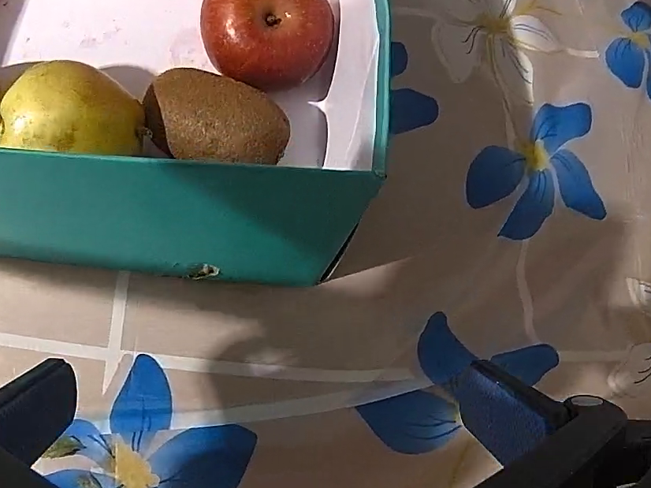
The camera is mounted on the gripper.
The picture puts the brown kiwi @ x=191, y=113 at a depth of 10.0 in.
